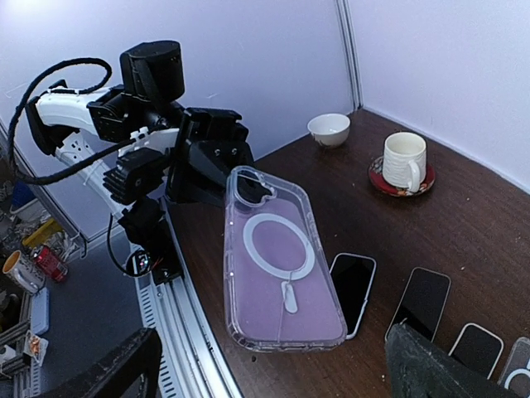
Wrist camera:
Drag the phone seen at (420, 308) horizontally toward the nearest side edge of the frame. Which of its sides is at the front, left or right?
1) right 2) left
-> 1
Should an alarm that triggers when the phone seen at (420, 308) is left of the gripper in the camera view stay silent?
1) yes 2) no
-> 1
